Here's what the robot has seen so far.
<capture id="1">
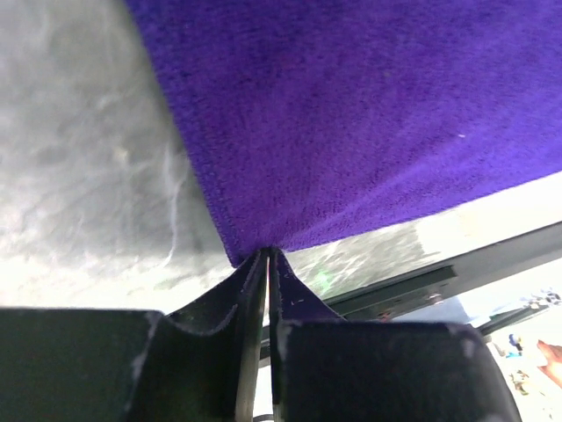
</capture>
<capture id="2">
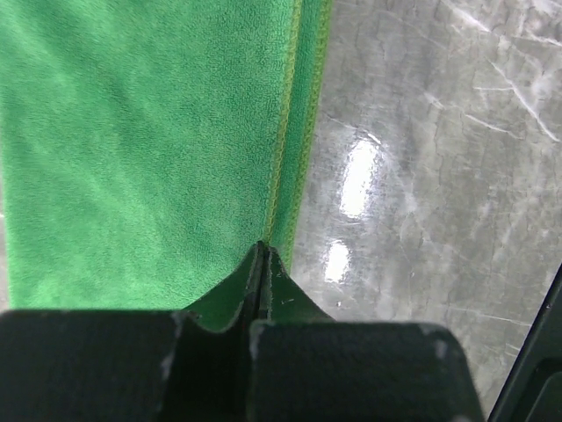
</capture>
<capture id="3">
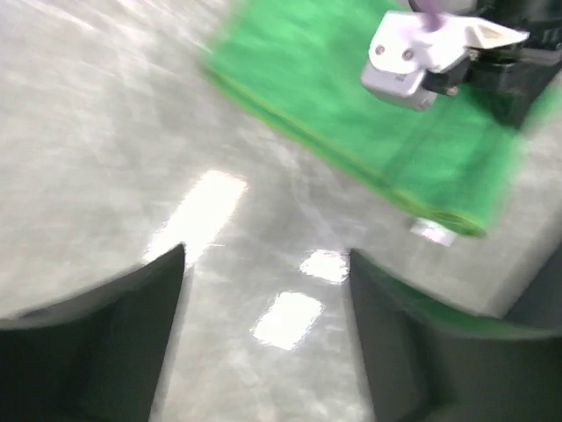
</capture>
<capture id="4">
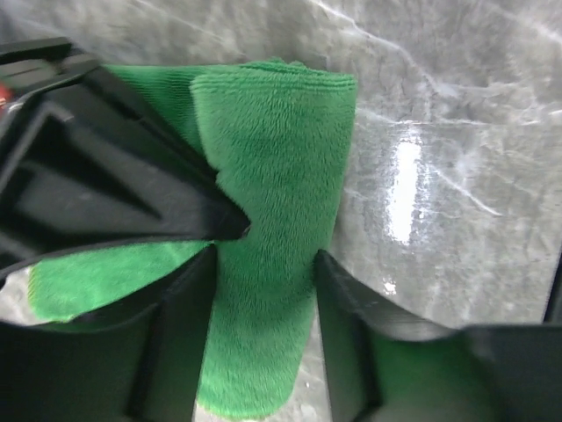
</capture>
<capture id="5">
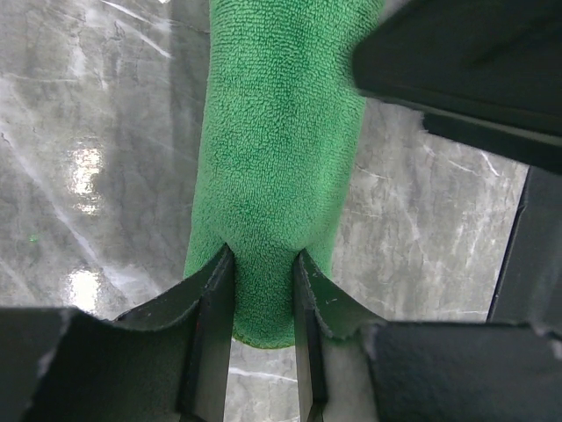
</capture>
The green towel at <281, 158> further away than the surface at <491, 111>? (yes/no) Yes.
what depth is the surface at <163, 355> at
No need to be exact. It's 2 in away.
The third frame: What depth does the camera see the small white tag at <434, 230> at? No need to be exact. Roughly 13 in.
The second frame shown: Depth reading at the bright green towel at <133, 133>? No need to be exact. That's 6 in.
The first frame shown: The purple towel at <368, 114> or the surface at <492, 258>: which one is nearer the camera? The purple towel at <368, 114> is nearer the lens.
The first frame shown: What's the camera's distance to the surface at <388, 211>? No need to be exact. Somewhere near 6 in.
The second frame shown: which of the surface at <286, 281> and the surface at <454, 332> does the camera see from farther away The surface at <454, 332> is further.
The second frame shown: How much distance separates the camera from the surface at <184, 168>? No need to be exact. It's 7 in away.
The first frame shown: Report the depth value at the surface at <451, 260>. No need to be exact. It's 10 in away.
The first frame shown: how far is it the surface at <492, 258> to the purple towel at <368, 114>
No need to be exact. Looks like 10 in.
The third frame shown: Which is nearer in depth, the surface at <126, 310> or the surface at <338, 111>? Looks like the surface at <126, 310>.
